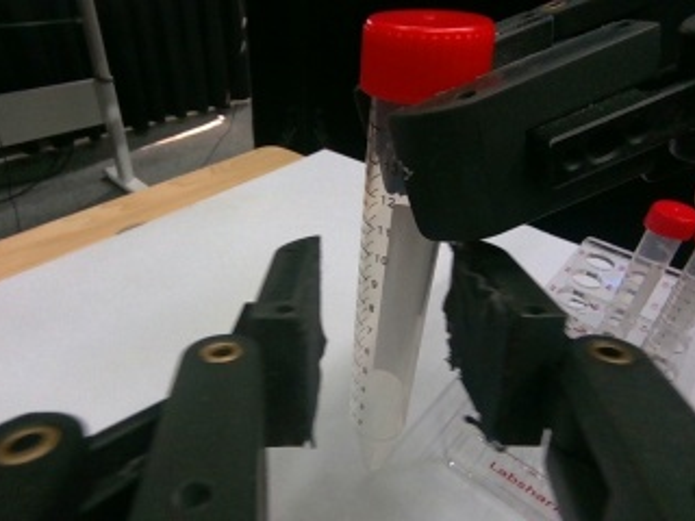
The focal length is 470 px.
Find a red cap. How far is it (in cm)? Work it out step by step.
Location: (428, 46)
Endpoints: (361, 56), (491, 56)
Span in the image = 491 - 361 = 130 px
True span ≈ 2.2 cm
Depth = focal length * true span / span in the image = 470 * 2.2 / 130 = 8.0 cm
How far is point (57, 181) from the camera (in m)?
1.793
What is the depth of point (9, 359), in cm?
29.4
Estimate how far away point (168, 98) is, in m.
2.242
